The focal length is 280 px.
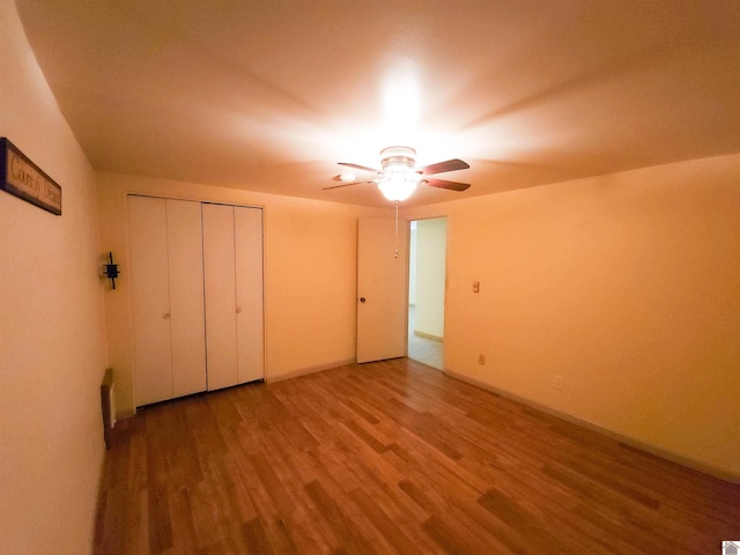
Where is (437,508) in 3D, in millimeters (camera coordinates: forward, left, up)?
(1692, -402, -1371)

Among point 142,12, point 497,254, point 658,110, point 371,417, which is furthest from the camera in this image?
point 497,254

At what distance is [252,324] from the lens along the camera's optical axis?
3.28 m

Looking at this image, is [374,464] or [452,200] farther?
[452,200]

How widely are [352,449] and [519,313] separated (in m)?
2.11

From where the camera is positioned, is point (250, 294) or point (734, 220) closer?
point (734, 220)

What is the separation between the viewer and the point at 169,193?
2.72 m

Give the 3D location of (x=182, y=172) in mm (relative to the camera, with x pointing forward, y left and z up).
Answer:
(2484, 1640, 913)

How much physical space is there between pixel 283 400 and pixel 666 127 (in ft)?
11.7

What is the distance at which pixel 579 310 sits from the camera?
2572 millimetres

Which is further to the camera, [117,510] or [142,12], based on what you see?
[117,510]

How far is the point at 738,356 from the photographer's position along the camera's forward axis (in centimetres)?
190

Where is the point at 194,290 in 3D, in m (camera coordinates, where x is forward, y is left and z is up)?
(2.93, 1.81, -0.14)

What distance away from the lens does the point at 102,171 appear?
2.45m

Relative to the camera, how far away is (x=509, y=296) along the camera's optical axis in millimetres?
3064

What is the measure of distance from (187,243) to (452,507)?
123 inches

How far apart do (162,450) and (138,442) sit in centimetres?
27

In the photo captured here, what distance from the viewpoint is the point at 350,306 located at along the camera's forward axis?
4000mm

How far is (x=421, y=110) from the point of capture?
137 centimetres

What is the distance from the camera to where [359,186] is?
2.88 metres

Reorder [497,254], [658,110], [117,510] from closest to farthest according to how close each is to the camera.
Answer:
1. [658,110]
2. [117,510]
3. [497,254]

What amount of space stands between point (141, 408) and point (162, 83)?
2.92 meters

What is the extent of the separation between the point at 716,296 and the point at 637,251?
1.71 feet
